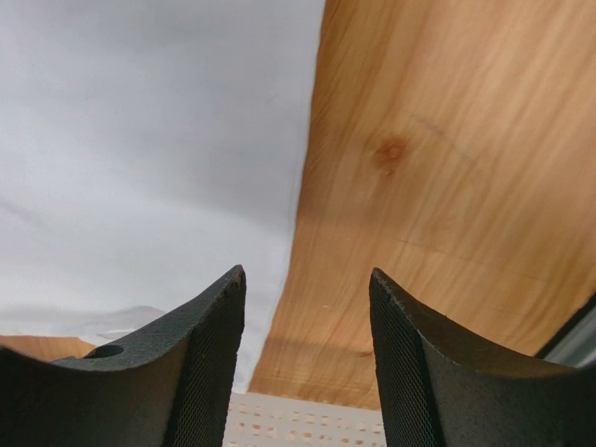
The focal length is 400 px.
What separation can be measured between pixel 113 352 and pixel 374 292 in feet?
0.276

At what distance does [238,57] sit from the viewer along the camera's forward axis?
143 mm

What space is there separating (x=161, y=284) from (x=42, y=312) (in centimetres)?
8.9

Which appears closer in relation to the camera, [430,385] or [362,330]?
[430,385]

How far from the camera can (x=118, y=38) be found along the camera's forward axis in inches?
5.70

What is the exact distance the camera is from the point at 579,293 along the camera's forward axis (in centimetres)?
18.7

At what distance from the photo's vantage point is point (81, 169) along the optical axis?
18.2cm

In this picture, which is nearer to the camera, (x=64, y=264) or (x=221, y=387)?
(x=221, y=387)

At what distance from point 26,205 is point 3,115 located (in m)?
0.048

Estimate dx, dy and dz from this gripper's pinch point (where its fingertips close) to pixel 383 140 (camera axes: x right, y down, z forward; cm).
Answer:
(3.0, -5.2, 0.6)

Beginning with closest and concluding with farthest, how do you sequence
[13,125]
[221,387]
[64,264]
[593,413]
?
[593,413] → [221,387] → [13,125] → [64,264]

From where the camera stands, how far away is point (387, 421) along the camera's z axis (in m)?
0.111

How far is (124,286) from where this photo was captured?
22.8 cm

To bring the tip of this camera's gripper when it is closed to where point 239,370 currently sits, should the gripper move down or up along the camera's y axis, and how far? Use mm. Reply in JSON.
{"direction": "down", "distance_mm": 76}

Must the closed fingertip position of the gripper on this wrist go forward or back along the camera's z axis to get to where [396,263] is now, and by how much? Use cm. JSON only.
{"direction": "forward", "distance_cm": 4.2}

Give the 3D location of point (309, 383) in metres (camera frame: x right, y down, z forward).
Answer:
(0.008, 0.106, 0.265)

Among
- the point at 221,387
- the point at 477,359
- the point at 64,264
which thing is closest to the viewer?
the point at 477,359

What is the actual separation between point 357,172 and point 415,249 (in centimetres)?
4.9

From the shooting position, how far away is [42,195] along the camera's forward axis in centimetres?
19.5

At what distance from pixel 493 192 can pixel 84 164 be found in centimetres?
17.6

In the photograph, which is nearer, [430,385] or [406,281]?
[430,385]

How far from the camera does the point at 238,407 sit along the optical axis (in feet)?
0.835

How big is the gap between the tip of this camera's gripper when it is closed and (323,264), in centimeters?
5.0

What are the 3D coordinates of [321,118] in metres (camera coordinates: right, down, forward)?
(0.009, -0.040, 0.152)

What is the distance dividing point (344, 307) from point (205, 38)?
5.64 inches

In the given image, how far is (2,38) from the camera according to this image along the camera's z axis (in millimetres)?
151

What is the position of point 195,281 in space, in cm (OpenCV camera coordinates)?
(-5.5, 3.1, 21.8)
